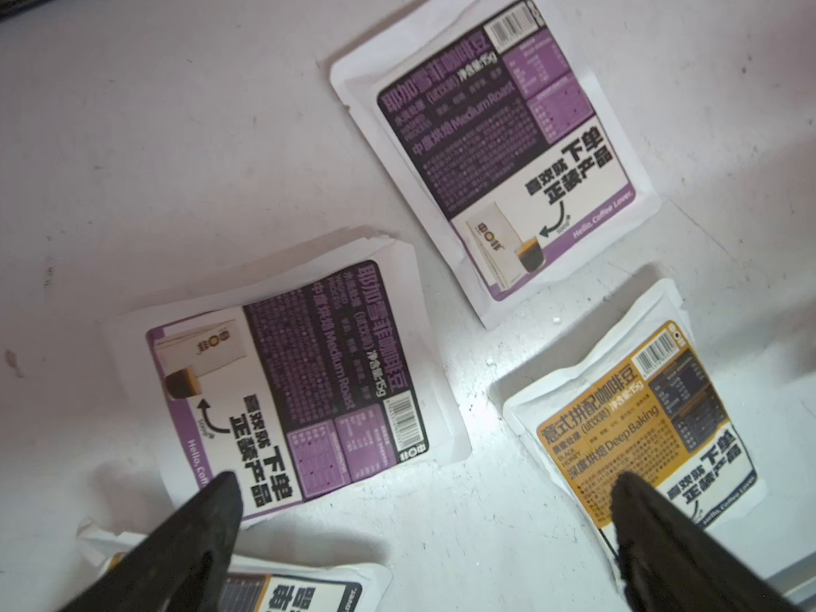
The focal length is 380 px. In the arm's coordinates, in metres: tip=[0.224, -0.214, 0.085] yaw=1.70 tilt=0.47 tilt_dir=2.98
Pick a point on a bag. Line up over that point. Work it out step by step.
Bag: at (473, 95)
Going straight down, the gripper lands at: (401, 408)
Error right in the image ≈ 0.030 m
Error up in the image ≈ 0.119 m
Image right, in the arm's axes = (cos(yaw), sin(yaw)) = (cos(1.70), sin(1.70)) = (-0.129, 0.992)
Image up, in the arm's axes = (-sin(yaw), cos(yaw)) = (-0.992, -0.129)
Move = error right × image right + error up × image up = 0.030 × (-0.129, 0.992) + 0.119 × (-0.992, -0.129) = (-0.122, 0.014) m
Target = tip + move = (0.224, -0.214) + (-0.122, 0.014) = (0.102, -0.200) m
Distance to move = √((-0.122)² + 0.014²) = 0.123 m
Lined up before the move (within 0.02 m)? 0.123 ≥ 0.02, so no
